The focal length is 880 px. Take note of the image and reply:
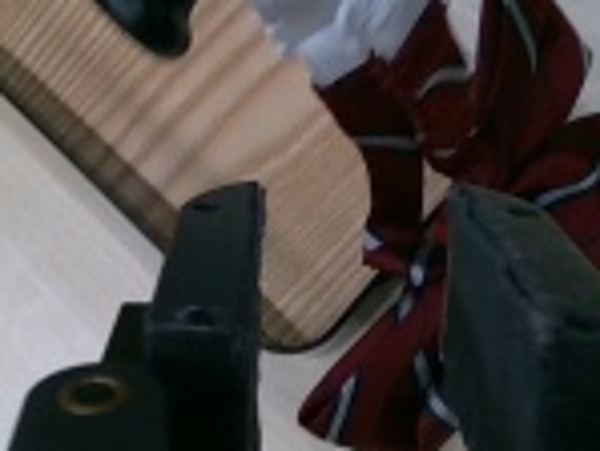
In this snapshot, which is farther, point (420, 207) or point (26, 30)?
point (26, 30)

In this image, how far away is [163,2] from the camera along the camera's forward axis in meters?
0.09

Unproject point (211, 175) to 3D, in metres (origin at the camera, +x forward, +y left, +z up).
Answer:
(0.283, 0.029, 0.016)

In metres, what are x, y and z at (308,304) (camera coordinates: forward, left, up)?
(0.268, -0.002, -0.024)

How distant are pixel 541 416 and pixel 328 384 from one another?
0.14m

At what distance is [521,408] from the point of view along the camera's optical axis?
7.8cm

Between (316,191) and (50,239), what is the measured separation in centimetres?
9.7

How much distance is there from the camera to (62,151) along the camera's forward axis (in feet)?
0.95

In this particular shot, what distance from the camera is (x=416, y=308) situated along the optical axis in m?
0.22

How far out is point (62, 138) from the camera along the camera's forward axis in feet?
0.97

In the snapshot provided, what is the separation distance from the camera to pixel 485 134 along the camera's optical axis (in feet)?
0.70

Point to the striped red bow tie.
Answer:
[541,163]

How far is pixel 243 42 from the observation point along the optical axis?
0.29m

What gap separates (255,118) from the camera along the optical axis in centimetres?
28.2

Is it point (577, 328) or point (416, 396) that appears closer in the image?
point (577, 328)

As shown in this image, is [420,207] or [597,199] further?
[597,199]

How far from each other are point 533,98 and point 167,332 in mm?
174

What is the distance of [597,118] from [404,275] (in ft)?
0.27
